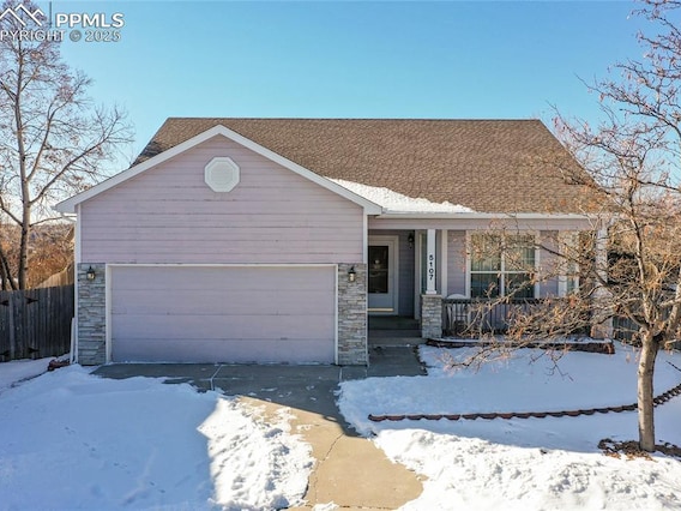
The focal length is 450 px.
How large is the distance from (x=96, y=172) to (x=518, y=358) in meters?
13.4

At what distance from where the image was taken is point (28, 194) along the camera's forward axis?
1352 cm

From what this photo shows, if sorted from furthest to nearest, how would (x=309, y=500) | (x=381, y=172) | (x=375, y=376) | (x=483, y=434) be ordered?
1. (x=381, y=172)
2. (x=375, y=376)
3. (x=483, y=434)
4. (x=309, y=500)

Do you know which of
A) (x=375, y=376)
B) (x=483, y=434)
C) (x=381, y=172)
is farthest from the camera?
(x=381, y=172)

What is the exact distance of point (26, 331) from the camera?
9852 mm

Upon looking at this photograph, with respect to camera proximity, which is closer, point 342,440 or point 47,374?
point 342,440

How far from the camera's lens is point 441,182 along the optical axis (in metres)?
11.0

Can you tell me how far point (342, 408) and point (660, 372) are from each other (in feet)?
20.0

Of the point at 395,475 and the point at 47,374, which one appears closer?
the point at 395,475

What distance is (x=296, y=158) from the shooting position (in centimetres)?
1256

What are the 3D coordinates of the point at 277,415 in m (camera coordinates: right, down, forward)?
(-0.87, 2.23, 6.29)

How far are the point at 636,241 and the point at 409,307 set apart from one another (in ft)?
25.5

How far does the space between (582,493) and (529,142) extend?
10857 mm

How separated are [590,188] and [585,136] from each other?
669 mm

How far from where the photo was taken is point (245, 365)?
888 cm

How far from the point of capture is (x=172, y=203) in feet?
28.9

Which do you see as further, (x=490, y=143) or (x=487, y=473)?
(x=490, y=143)

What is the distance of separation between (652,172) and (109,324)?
9.39 metres

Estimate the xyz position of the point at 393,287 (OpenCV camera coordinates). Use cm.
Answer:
(149, 88, 1238)

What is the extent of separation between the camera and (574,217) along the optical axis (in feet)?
30.9

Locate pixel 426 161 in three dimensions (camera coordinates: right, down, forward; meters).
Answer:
(2.33, -2.55, 12.03)

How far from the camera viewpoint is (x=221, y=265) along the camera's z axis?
8917 millimetres

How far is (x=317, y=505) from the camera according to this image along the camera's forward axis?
4.18 meters
